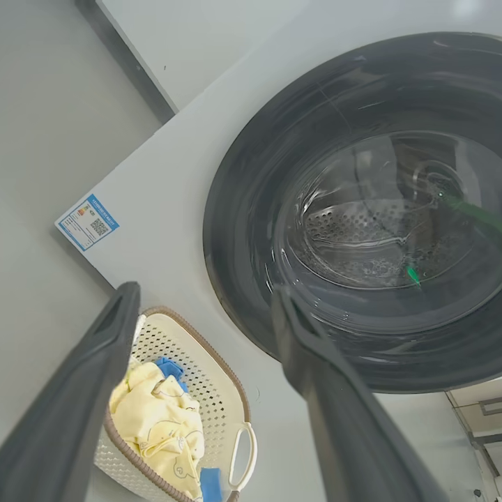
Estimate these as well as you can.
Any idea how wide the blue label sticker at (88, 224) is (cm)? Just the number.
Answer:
6.3
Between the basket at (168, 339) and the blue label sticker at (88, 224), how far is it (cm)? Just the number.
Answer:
23.9
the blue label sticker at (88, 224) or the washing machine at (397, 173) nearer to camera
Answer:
washing machine
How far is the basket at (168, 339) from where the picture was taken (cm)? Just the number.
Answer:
59.9
